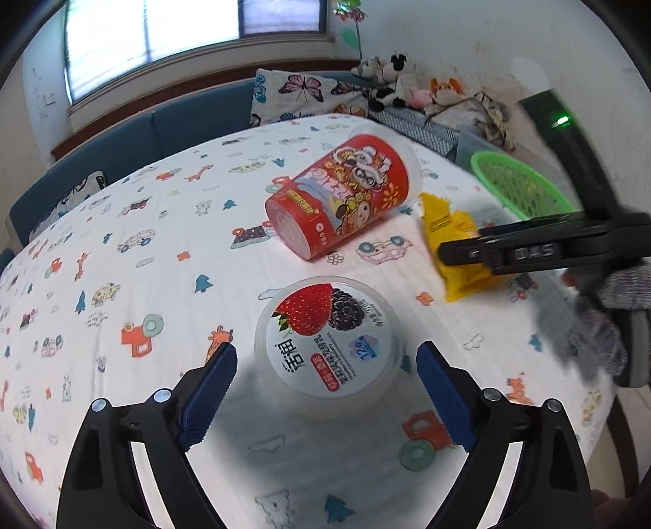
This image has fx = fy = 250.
Q1. distance camera the yogurt tub located at x=328, y=340
Measure in cm. Tell me briefly.
A1. 14.1 cm.

Q2. which is deeper pixel x=210, y=160 or the printed tablecloth located at x=122, y=228
Tell me briefly.
A2. Pixel x=210, y=160 is farther.

Q3. What's the depth to pixel x=109, y=273 (cm)? Tell me briefly.
A3. Depth: 19.4 cm.

Q4. Which one is less deep in the scene, pixel x=367, y=462 or pixel x=200, y=187? Tell me briefly.
A4. Should be pixel x=367, y=462.

Q5. Where along the depth axis is pixel x=485, y=403, counting from the camera (cm)? Tell me briefly.
A5. About 6.4 cm from the camera.

Q6. How far is the printed tablecloth located at x=122, y=228 located from the yogurt tub located at x=328, y=340 (cm)? Tell me briefly.
A6. Roughly 29.8 cm.

Q7. At what distance from the camera does pixel x=289, y=474 appear (cm)? Tell me briefly.
A7. It's about 10.6 cm away.

